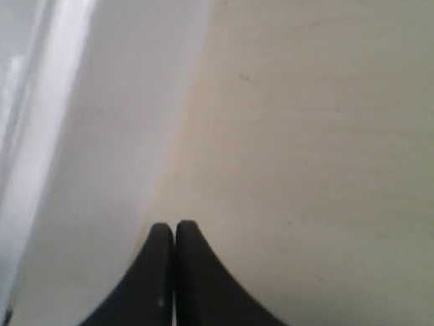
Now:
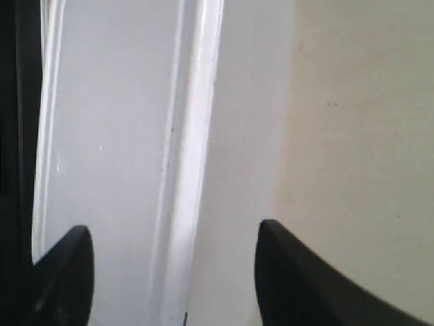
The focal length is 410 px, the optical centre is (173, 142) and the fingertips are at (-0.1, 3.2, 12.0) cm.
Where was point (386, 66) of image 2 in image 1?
[317, 40]
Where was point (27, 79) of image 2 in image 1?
out of view
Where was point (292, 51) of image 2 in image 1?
[214, 5]
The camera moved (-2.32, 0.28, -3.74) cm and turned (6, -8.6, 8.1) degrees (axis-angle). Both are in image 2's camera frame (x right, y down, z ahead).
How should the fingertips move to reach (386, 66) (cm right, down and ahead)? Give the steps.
Match in image 1: (317, 40)
Lens distortion: small, but the parallax is too slight for a reliable depth
Depth ≈ 16.1 cm
Right of the camera = (x − centre x) × depth ÷ focal length = (386 − 173) × 16.1 ÷ 410 = 8.4 cm
Down from the camera = (y − centre y) × depth ÷ focal length = (66 − 142) × 16.1 ÷ 410 = -3.0 cm
Offset = (right, down, depth) − fingertips = (8.4, -3.0, 16.1) − (-0.1, 3.2, 12.0) = (8.5, -6.2, 4.1) cm
Between the fingers? no
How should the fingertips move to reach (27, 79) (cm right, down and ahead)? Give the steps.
Match in image 1: out of view, so can't triangulate
Depth ≈ 34.5 cm
Right of the camera ≈ -12.1 cm
Down from the camera ≈ -5.2 cm
Offset = (right, down, depth) − fingertips = (-12.1, -5.2, 34.5) − (-0.1, 3.2, 12.0) = (-12.0, -8.4, 22.5) cm
Between the fingers? no
